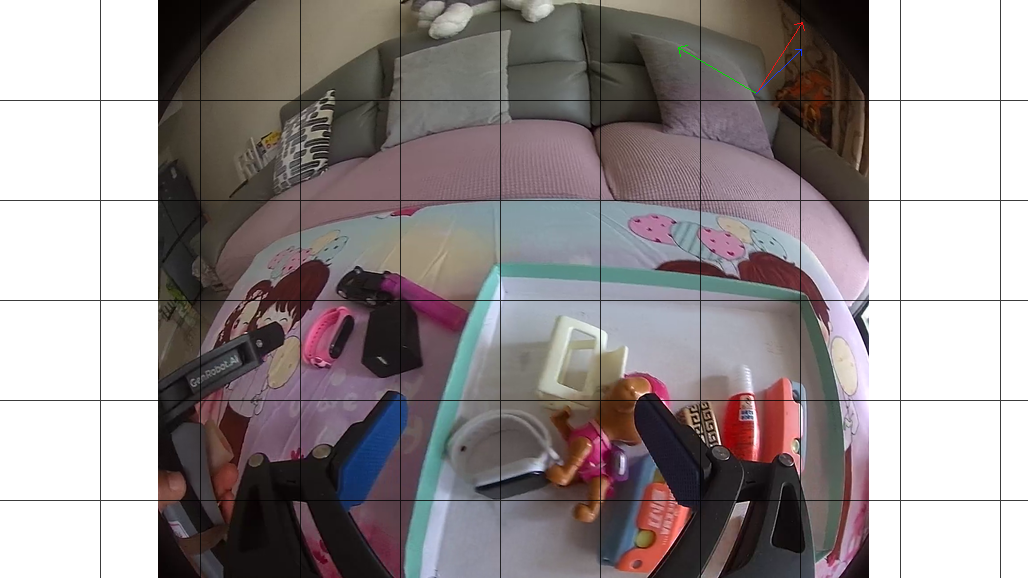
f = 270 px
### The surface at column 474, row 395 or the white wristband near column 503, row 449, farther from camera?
the surface at column 474, row 395

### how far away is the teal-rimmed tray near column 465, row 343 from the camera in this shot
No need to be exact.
17cm

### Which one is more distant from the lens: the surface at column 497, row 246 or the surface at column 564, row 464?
the surface at column 497, row 246

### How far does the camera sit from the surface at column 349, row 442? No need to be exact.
7cm

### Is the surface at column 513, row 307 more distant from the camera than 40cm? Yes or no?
no

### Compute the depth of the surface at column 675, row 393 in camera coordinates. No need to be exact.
15cm

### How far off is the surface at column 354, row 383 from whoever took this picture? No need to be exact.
19cm

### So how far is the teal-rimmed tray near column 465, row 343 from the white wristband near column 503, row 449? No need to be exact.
7cm

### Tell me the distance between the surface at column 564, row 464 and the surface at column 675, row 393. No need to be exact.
9cm

